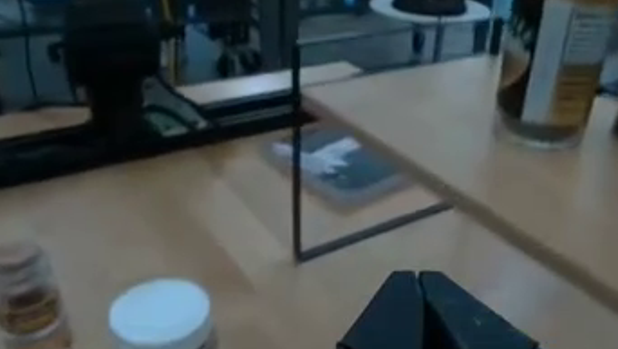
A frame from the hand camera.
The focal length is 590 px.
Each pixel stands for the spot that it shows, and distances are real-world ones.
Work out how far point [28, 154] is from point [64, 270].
6.9 inches.
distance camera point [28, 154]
23.6 inches.
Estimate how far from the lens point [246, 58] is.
119.3 inches.
